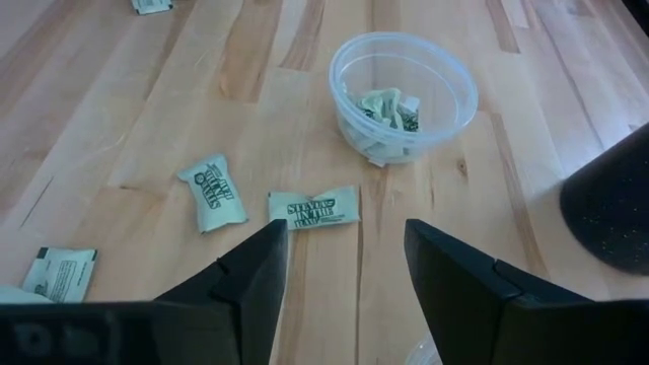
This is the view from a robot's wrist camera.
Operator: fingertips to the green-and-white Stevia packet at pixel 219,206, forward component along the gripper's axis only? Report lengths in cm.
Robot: 9.8 cm
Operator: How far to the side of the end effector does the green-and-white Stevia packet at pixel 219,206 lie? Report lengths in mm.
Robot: 78 mm left
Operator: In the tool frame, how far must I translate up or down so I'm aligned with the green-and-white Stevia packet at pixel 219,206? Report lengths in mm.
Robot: 35 mm down
